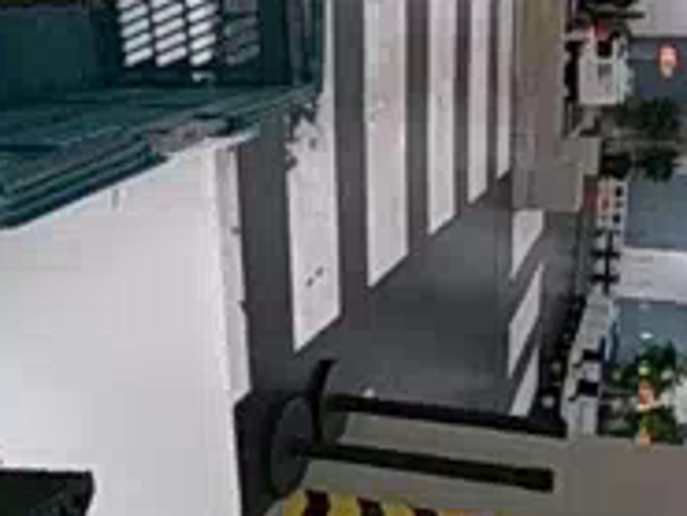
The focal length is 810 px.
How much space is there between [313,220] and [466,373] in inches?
117.31

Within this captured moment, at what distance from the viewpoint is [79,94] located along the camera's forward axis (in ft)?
1.723

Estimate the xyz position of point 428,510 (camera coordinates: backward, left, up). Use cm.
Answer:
(-260.3, -27.9, -81.5)

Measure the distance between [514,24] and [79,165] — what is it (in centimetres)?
627.8

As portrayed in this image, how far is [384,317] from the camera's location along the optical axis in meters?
3.690

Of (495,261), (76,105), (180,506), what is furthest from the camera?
(495,261)

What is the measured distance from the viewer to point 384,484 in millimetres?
2820

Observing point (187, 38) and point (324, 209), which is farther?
point (324, 209)

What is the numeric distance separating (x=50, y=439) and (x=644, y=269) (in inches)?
589.96

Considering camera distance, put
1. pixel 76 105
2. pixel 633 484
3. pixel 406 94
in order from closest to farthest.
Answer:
pixel 76 105, pixel 633 484, pixel 406 94

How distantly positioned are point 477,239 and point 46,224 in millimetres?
5113

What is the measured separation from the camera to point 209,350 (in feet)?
2.375

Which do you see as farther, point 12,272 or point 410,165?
point 410,165

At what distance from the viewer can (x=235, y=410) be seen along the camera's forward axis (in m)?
2.426

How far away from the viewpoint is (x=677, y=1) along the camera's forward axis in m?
13.645

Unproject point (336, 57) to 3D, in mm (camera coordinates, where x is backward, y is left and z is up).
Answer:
(-2908, 23, 727)

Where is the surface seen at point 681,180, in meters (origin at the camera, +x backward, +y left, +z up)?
(-14.006, -6.050, 1.395)

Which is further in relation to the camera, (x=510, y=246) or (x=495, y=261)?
(x=510, y=246)

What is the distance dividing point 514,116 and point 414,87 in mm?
2885

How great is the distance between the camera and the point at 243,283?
2.390m

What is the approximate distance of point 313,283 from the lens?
2.886m

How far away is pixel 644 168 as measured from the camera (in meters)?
14.138

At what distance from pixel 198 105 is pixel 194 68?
11.3 centimetres
